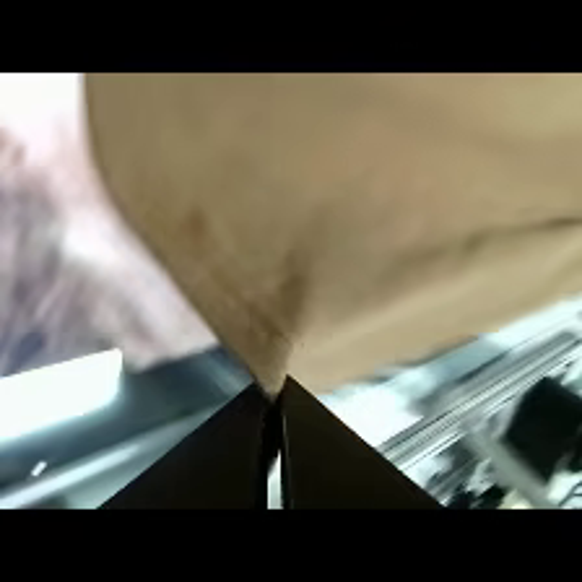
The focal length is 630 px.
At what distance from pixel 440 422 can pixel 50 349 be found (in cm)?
44.7

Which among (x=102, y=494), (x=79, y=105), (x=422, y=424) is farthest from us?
(x=422, y=424)

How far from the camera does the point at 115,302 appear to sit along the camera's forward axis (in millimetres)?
275

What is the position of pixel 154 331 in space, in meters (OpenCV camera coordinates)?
(-0.056, 0.014, 0.298)

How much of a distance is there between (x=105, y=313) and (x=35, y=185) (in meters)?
0.068

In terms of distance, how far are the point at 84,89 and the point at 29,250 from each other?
6.5cm

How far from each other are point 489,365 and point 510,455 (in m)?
0.095

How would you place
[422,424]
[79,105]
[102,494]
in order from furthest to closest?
[422,424]
[102,494]
[79,105]

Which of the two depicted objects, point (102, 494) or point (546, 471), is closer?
point (102, 494)

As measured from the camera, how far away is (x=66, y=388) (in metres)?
0.278

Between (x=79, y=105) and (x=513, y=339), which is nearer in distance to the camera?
(x=79, y=105)

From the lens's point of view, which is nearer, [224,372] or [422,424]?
[224,372]

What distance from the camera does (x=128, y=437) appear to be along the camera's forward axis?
31.9 cm

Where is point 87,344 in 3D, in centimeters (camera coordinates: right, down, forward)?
(-8.1, 1.9, 27.6)

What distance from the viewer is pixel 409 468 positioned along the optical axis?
572mm

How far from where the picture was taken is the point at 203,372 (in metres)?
0.338

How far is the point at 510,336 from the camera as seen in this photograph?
65.0cm

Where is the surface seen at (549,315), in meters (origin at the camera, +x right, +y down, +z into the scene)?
(0.317, 0.017, 0.711)

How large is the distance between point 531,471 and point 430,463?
0.164 m

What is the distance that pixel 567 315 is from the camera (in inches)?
30.75

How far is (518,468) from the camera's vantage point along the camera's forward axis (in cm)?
58.2

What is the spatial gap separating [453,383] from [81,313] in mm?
422

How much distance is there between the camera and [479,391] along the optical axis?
2.167 feet
